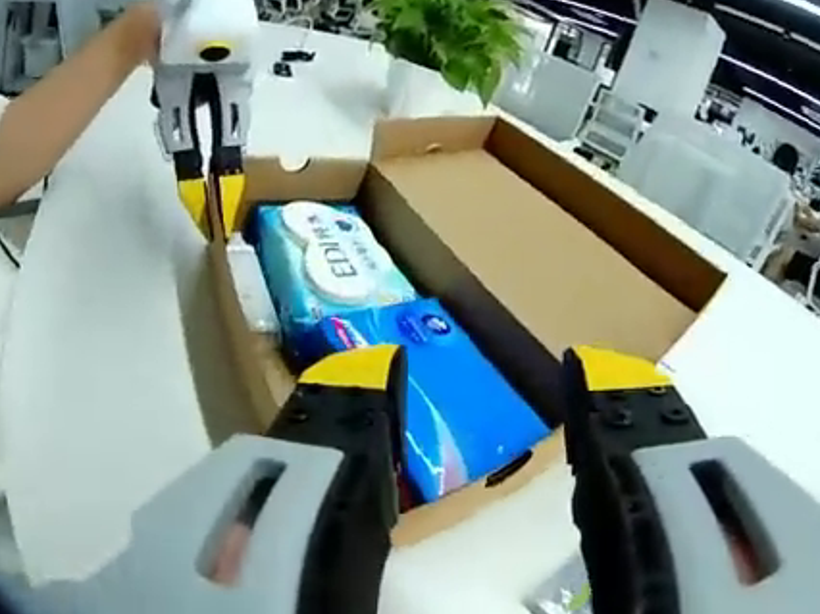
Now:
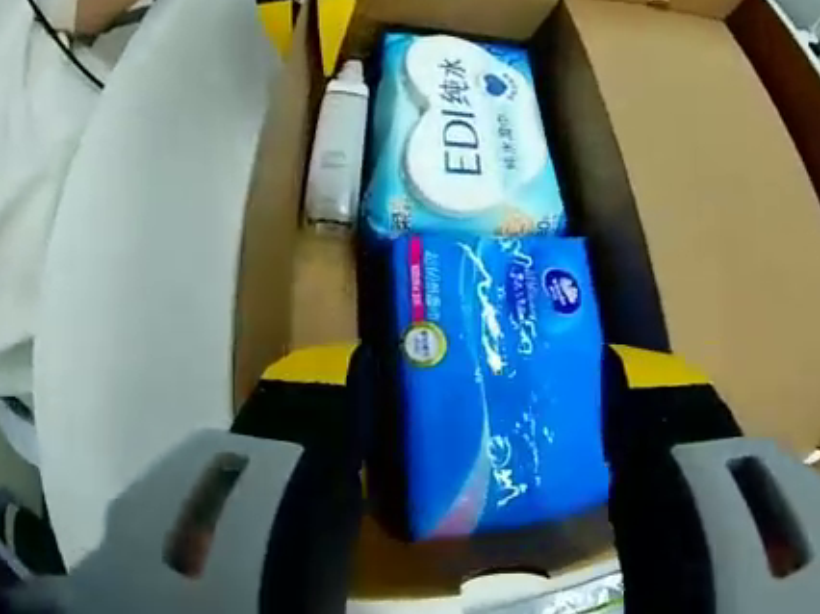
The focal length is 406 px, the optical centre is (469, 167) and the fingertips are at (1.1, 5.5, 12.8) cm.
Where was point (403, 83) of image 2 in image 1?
[286, 234]
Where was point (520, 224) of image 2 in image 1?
[392, 299]
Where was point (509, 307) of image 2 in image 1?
[408, 338]
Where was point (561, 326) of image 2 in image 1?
[444, 341]
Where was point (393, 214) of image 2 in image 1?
[312, 309]
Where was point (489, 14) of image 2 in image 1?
[325, 183]
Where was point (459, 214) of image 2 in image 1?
[352, 300]
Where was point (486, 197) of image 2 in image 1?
[366, 286]
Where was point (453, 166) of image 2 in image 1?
[339, 273]
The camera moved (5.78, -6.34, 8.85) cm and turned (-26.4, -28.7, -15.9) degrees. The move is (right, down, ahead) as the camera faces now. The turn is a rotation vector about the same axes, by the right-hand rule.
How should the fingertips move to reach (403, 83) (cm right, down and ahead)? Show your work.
In image 1: (286, 234)
Lens distortion: too large to triangulate
Estimated depth ≈ 21.5 cm
Right of the camera ≈ -3.6 cm
Down from the camera ≈ -4.6 cm
From the fingertips = (right, down, depth) − fingertips = (-3.6, -4.6, 21.5) − (1.1, 5.5, 12.8) = (-4.7, -10.1, 8.7) cm
Is that point where the fingertips would close? no
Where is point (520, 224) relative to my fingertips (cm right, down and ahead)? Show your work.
In image 1: (392, 299)
Lens distortion: small
Without the rotation = (392, 299) rotated by (26.4, 28.7, 15.9) degrees = (594, 110)
Parallax in y = 110 − 224 = -114 px
Pixels from centre = 110 − 167 = -57 px
Depth = (focal length × move down − pixels from centre × move ahead) / parallax = (406 × (-6.34) − (-57) × 8.85) / (-114) = (-2574.04 − (-504.45)) / (-114) = -2069.59 / (-114) = 18.2 cm
Right of the camera = (x − centre x) × depth / focal length = (520 − 469) × 18.2 / 406 = 2.3 cm
Down from the camera = (y − centre y) × depth / focal length = (224 − 167) × 18.2 / 406 = 2.6 cm
From the fingertips = (right, down, depth) − fingertips = (2.3, 2.6, 18.2) − (1.1, 5.5, 12.8) = (1.2, -2.9, 5.4) cm
Is that point where the fingertips would close? no
